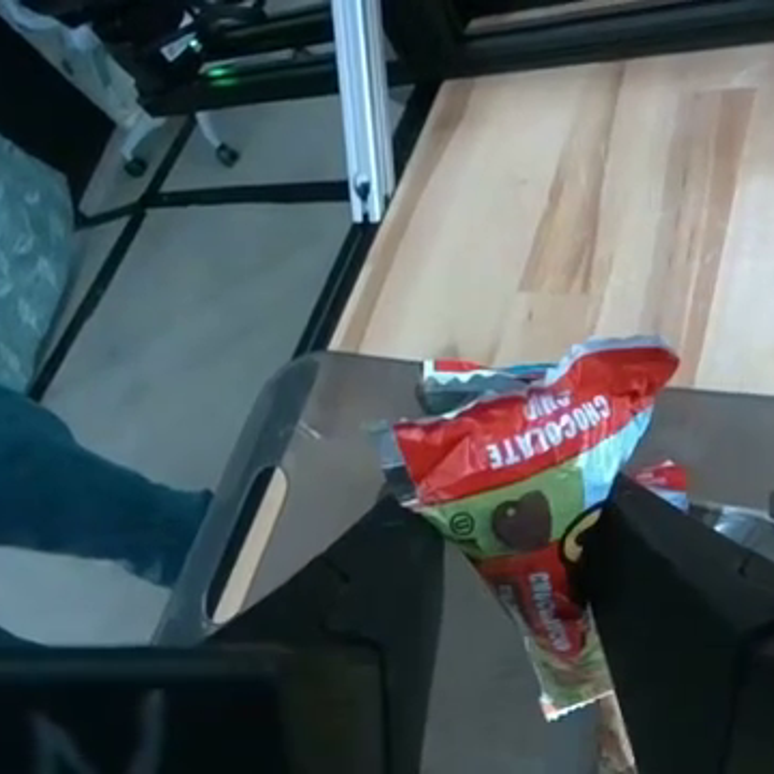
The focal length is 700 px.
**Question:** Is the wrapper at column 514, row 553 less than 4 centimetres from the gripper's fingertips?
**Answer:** Yep.

